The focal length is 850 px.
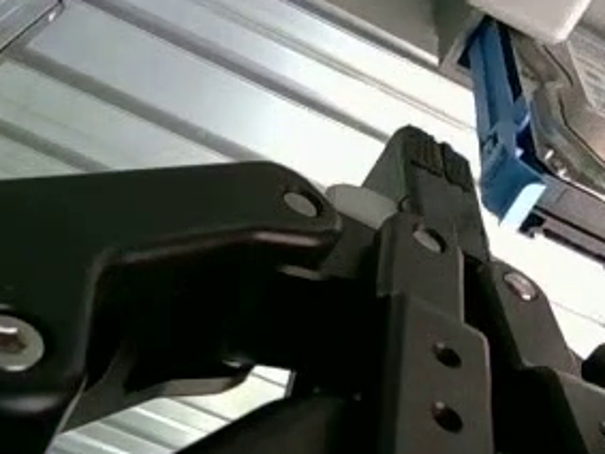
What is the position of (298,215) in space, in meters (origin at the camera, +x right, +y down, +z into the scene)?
(0.000, -0.002, 0.112)

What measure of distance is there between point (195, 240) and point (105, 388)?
1.9 centimetres

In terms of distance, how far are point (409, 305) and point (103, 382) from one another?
0.04m

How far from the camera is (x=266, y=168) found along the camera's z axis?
119 mm

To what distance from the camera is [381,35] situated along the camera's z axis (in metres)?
0.36

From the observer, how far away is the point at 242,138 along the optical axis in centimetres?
39.0

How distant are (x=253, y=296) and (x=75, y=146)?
31.4cm

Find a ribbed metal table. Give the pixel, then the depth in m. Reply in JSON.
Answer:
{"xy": [187, 22], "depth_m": 0.364}

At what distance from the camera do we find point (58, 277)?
0.273 ft

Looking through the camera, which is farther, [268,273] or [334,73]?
[334,73]

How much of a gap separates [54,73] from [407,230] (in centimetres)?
29.8

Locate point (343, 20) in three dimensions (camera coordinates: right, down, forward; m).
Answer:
(0.017, -0.086, 0.355)

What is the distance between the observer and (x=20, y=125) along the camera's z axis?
1.318 ft

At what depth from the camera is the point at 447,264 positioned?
121 mm

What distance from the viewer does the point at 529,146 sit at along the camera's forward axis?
0.710 ft

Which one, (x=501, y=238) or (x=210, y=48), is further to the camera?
(x=501, y=238)

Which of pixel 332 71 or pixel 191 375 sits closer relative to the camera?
pixel 191 375

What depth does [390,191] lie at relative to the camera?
0.498 feet
